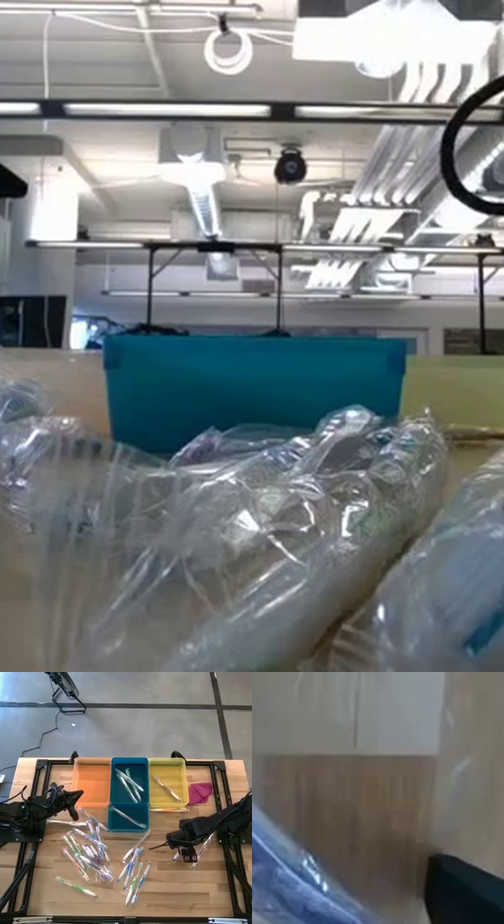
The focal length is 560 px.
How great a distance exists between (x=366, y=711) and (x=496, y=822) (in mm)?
30

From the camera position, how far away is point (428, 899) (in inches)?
4.23

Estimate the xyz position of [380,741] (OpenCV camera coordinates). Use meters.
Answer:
(0.000, -0.009, 0.090)

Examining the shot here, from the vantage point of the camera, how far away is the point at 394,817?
0.096m

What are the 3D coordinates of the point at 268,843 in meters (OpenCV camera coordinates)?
(-0.019, 0.008, 0.093)

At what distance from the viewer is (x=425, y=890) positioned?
0.107m

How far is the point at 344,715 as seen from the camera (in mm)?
87

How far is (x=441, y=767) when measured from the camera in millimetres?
93

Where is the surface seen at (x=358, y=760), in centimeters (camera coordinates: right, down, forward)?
(-0.4, -0.6, 9.1)

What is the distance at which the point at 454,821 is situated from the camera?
98 mm

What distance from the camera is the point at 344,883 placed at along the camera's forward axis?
3.98 inches

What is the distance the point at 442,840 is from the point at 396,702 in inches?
1.02

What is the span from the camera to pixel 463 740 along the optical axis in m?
0.092

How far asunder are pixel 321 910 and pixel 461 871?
0.025 m

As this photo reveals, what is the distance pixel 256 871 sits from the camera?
94mm
